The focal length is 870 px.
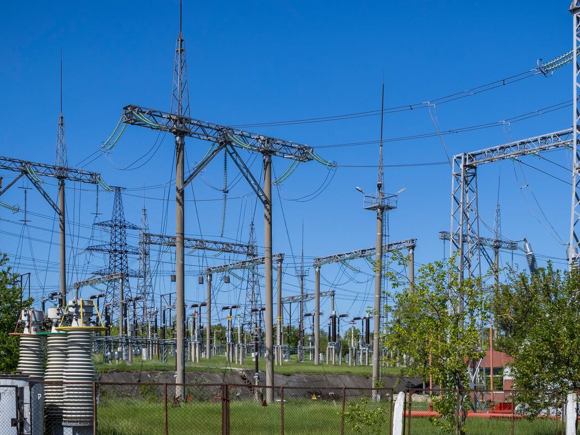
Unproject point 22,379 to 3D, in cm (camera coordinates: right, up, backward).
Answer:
(-568, -344, -1909)

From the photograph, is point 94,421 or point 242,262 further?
point 242,262

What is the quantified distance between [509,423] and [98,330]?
1424 centimetres

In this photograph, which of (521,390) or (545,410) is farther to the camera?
(545,410)

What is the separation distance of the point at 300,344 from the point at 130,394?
113 ft

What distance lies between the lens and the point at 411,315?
22.7 meters

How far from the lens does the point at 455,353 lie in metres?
21.5

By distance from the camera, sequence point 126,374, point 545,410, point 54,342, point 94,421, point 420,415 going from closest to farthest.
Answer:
point 94,421
point 54,342
point 545,410
point 420,415
point 126,374

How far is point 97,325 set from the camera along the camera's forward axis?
2255cm

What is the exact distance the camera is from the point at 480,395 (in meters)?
40.7

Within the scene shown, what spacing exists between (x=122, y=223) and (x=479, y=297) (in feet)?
158

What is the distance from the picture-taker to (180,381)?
30911mm

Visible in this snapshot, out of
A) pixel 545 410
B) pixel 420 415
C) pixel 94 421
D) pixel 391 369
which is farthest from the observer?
pixel 391 369

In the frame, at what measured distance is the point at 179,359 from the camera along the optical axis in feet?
97.0

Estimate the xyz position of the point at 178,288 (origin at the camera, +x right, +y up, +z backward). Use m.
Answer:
(-3.81, -2.46, -30.43)

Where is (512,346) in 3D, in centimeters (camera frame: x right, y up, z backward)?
(635, -370, -2463)

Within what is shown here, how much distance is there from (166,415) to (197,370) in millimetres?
32215

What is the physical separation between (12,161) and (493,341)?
23.6 metres

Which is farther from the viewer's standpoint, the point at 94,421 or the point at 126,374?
the point at 126,374

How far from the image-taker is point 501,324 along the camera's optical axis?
3024cm

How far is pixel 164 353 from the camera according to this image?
2305 inches

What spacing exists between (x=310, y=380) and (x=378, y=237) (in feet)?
42.0

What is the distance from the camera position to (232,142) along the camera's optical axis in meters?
33.3
